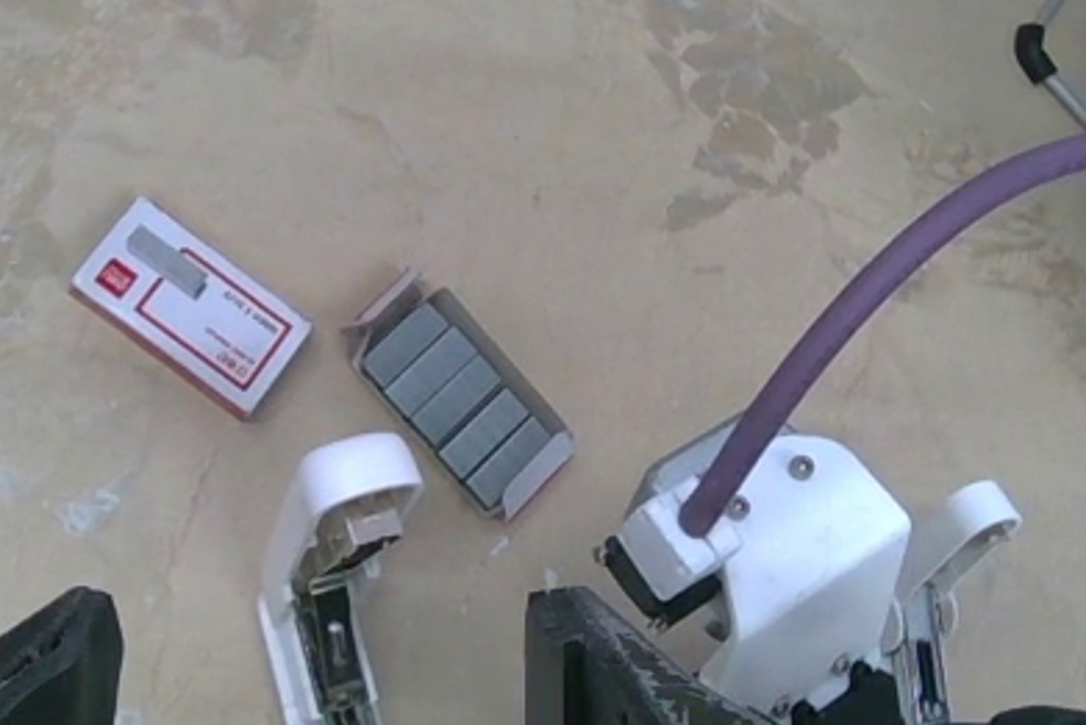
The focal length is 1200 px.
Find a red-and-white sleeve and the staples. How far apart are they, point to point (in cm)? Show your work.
Red-and-white sleeve: pixel (190, 306), depth ≈ 37.4 cm
Staples: pixel (462, 395), depth ≈ 40.5 cm
Gap in the image plane ≈ 9.1 cm
Depth gap = 40.5 - 37.4 = 3.1 cm
Total distance = √(gap in the image plane² + depth gap²) = √(9.1² + 3.1²) = 9.6 cm
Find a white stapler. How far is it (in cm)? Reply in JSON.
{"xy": [337, 709], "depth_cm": 35.8}
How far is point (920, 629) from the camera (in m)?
0.436
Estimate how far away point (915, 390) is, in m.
0.471
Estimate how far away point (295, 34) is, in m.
0.416
